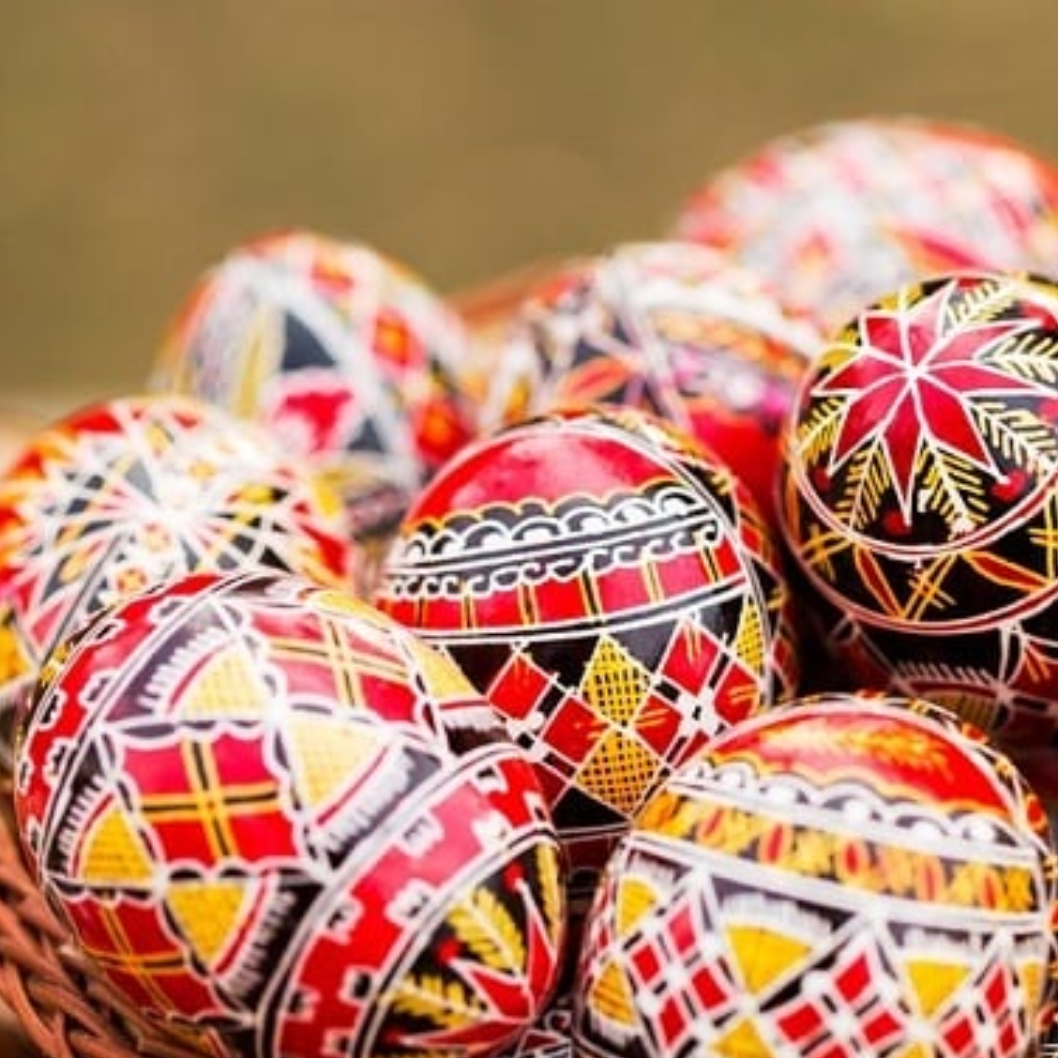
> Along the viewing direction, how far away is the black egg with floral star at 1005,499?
36.2 centimeters
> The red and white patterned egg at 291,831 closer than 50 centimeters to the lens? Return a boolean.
true
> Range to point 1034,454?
36.2 centimeters
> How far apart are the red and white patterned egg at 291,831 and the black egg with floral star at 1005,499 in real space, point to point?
8.5 centimeters
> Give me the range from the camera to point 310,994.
32.6 centimeters
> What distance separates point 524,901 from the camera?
33.4 centimeters
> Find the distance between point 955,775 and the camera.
33.6 centimeters
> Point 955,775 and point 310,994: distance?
6.6 centimeters
